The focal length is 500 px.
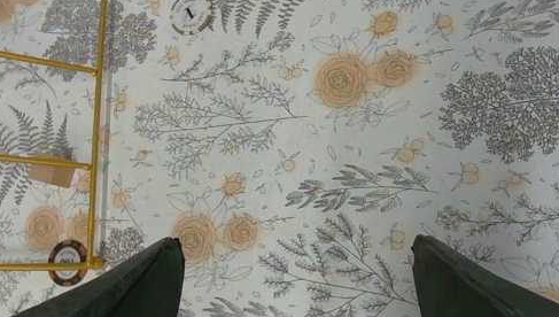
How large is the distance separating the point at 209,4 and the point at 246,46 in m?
0.055

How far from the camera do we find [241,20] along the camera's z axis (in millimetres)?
430

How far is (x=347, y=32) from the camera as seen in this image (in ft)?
1.306

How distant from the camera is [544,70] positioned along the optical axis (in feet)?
1.134

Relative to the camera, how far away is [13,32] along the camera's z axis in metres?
0.507

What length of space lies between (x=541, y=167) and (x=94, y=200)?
34.6 centimetres

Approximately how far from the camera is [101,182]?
437mm

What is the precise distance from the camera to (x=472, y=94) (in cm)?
35.7

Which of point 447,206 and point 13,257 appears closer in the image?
point 447,206

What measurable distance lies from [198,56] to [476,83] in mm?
229

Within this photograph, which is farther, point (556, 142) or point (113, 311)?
point (556, 142)

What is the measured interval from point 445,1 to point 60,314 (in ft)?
1.200

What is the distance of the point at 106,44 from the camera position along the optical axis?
0.469 m

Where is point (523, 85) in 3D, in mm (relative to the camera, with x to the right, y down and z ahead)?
(174, -52, 348)

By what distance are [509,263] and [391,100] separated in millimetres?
143

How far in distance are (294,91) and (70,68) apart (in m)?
0.206

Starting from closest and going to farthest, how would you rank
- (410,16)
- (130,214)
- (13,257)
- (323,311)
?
1. (323,311)
2. (410,16)
3. (130,214)
4. (13,257)

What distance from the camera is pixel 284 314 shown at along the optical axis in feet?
1.192

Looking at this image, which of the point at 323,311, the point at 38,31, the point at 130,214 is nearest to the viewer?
the point at 323,311

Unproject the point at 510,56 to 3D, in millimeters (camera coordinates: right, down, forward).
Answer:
(167, -73, 355)

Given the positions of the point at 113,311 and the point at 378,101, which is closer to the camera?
the point at 113,311

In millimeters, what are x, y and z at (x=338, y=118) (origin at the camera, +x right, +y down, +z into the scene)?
(46, -30, 384)

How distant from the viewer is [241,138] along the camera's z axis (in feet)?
1.330
